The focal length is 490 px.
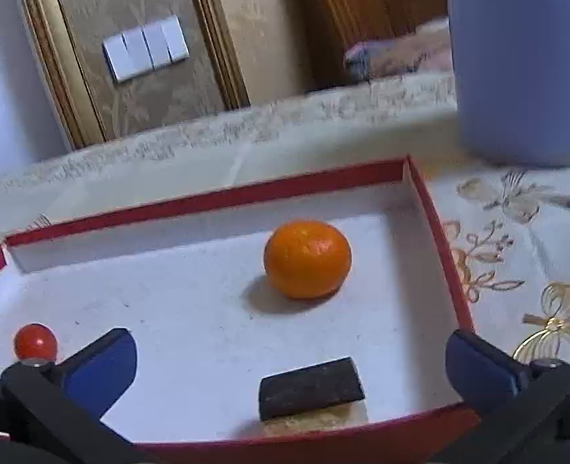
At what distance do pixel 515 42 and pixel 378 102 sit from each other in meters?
0.24

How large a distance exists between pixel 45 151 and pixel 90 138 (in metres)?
0.14

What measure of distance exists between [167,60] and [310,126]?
61.4 centimetres

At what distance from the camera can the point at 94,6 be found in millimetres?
874

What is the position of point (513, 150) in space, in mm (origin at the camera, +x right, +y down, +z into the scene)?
(163, -57, 324)

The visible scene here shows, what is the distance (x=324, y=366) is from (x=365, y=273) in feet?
0.33

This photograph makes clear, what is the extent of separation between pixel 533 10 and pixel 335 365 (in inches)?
10.40

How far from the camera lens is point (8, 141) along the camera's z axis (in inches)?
36.58

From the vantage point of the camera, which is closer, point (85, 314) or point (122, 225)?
point (85, 314)

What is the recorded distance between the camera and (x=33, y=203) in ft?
1.74

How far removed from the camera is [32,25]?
81.2cm

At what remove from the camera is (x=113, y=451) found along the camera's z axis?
2.50 inches

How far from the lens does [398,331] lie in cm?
21.8

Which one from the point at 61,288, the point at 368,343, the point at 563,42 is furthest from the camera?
the point at 61,288

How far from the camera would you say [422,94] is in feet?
1.69

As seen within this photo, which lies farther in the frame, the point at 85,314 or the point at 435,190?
the point at 435,190

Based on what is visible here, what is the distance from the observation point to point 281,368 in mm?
217

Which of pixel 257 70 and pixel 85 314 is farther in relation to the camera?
pixel 257 70

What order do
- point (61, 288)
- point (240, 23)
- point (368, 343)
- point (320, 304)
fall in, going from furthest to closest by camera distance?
point (240, 23) → point (61, 288) → point (320, 304) → point (368, 343)

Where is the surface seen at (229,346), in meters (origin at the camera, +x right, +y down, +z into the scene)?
(-0.027, 0.056, 0.238)

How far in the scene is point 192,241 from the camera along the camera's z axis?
33.4cm

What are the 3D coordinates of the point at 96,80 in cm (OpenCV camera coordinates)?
(-38.4, -30.3, 92.1)

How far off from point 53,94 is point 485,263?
0.89m
